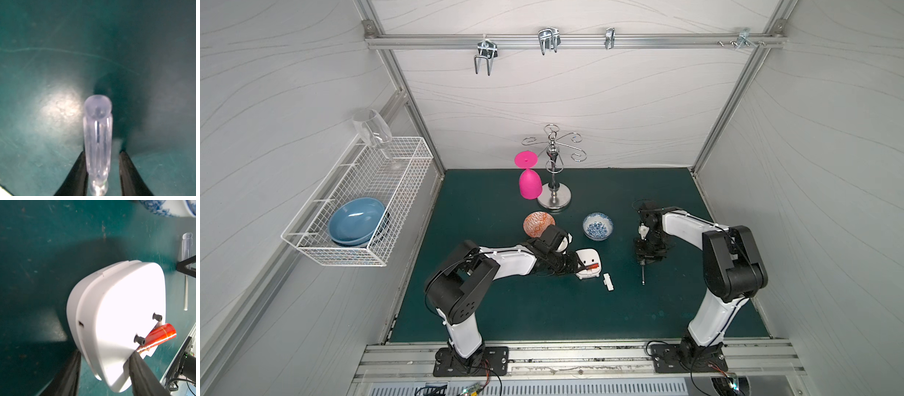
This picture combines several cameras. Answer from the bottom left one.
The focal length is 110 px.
forward gripper travel left to the battery at (160,335): 19 mm
depth of the alarm at (119,318): 75 mm
the alarm at (119,318) vertical alignment error from the gripper axis, hand camera: Up by 41 mm
gripper aim correction toward the battery at (160,335): Right by 56 mm, up by 4 mm
